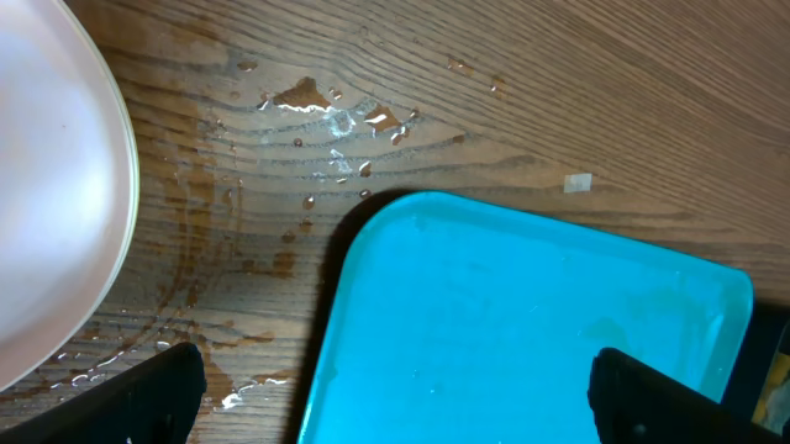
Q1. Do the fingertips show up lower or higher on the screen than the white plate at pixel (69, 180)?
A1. lower

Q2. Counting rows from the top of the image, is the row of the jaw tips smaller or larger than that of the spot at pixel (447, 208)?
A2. larger

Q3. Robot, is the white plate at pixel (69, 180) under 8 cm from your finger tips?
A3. no

